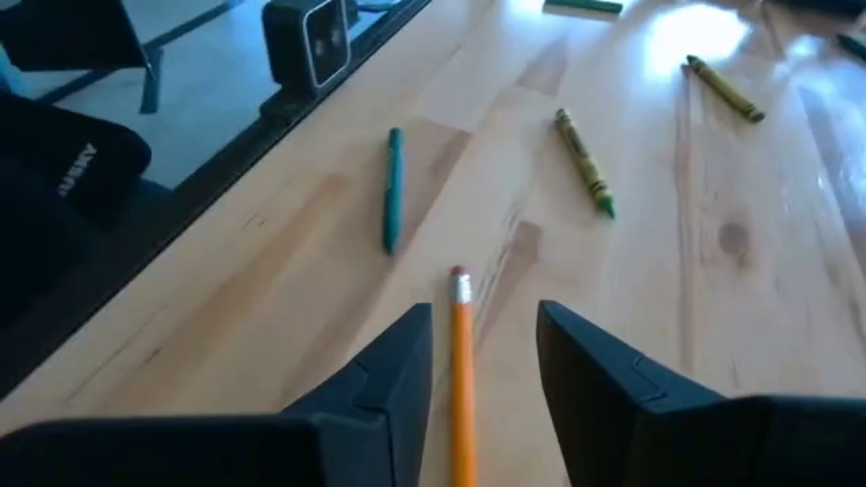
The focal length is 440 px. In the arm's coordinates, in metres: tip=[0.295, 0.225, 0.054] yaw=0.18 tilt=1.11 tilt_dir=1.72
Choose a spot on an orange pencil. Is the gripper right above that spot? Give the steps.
Orange pencil: pixel (460, 372)
Going straight down, the gripper lands at: (459, 414)
Error right in the picture ≈ 0.001 m
Error up in the picture ≈ 0.015 m
Picture right, in the arm's axes = (cos(yaw), sin(yaw)) = (cos(0.18), sin(0.18)) = (0.984, 0.179)
Picture up, in the arm's axes = (-sin(yaw), cos(yaw)) = (-0.179, 0.984)
Move = error right × picture right + error up × picture up = 0.001 × (0.984, 0.179) + 0.015 × (-0.179, 0.984) = (-0.002, 0.015) m
Target = tip + move = (0.295, 0.225) + (-0.002, 0.015) = (0.293, 0.240) m
Distance to move = √((-0.002)² + 0.015²) = 0.015 m
Lined up (within 0.02 m)? 0.015 < 0.02, so yes
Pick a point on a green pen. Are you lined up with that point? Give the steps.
Green pen: pixel (394, 203)
Going straight down, the gripper lands at: (459, 414)
Error right in the picture ≈ -0.030 m
Error up in the picture ≈ 0.099 m
Picture right, in the arm's axes = (cos(yaw), sin(yaw)) = (cos(0.18), sin(0.18)) = (0.984, 0.179)
Picture up, in the arm's axes = (-sin(yaw), cos(yaw)) = (-0.179, 0.984)
Move = error right × picture right + error up × picture up = -0.030 × (0.984, 0.179) + 0.099 × (-0.179, 0.984) = (-0.047, 0.092) m
Target = tip + move = (0.295, 0.225) + (-0.047, 0.092) = (0.248, 0.317) m
Distance to move = √((-0.047)² + 0.092²) = 0.103 m
Lined up (within 0.02 m)? 0.103 ≥ 0.02, so no
